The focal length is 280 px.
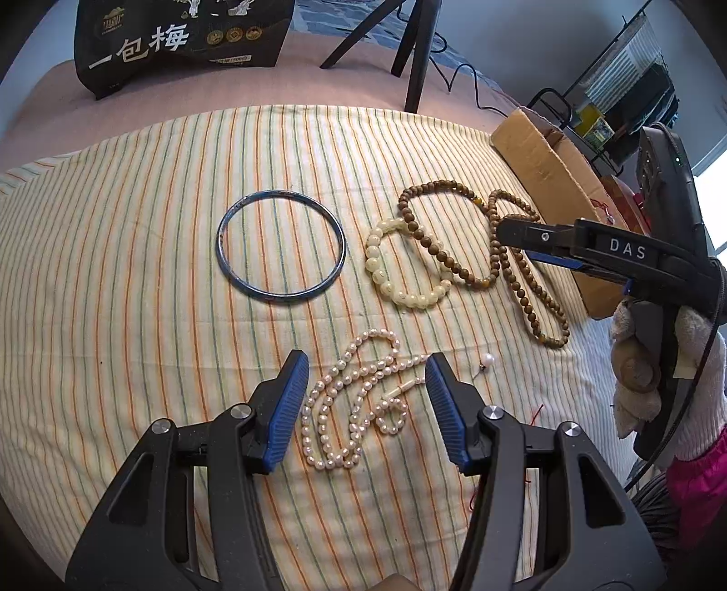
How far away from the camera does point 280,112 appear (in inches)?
7.27

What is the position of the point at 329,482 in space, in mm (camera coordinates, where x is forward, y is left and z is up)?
(103, 16, -88)

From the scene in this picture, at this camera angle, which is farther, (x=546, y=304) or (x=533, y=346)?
(x=546, y=304)

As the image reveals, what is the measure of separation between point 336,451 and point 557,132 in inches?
18.84

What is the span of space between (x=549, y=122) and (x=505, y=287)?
303 millimetres

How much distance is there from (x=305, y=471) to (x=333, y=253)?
111mm

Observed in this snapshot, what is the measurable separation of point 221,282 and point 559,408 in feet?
0.811

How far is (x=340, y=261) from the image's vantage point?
147 mm

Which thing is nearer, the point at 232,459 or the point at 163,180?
the point at 232,459

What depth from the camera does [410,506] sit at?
0.108 metres

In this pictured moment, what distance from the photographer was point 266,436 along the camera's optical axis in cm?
6.8

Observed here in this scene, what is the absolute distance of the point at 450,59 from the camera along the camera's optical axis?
0.528m

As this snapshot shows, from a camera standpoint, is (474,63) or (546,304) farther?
(474,63)

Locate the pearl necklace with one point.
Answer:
[350,409]

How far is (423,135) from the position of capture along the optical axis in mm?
239

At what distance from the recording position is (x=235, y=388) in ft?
0.349

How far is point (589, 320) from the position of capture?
23.0cm

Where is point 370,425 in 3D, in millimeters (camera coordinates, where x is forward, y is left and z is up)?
(121, -3, -65)
